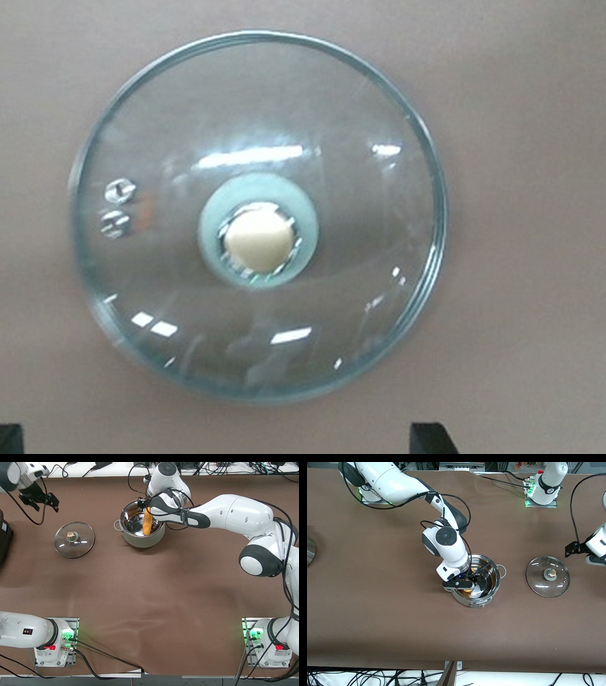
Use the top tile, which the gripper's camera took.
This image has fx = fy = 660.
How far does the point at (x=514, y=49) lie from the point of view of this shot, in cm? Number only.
41.8
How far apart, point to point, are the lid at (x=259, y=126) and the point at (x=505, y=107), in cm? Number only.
15.8
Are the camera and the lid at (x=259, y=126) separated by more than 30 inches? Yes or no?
no
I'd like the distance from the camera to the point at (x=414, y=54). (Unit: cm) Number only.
41.3
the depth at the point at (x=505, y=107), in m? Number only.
0.424
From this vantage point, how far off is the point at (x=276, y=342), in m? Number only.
0.434
